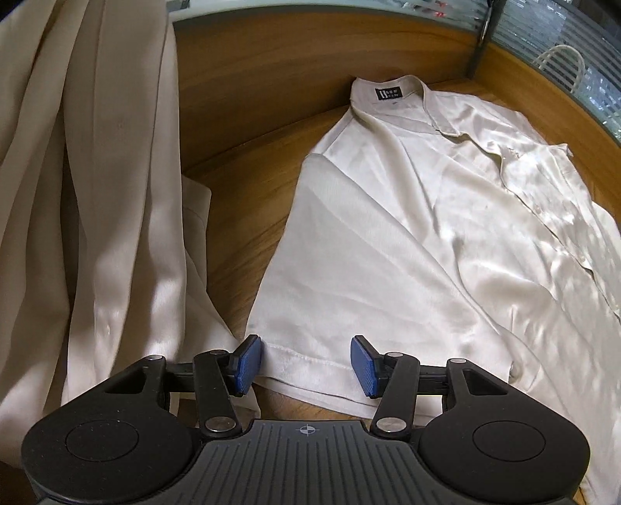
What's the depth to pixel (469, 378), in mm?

83 mm.

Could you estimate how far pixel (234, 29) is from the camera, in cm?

16.7 cm.

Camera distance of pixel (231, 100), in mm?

220 mm.

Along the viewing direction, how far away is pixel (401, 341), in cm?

17.9 cm.

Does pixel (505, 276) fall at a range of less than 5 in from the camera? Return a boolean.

False

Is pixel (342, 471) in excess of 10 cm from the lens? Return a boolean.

False

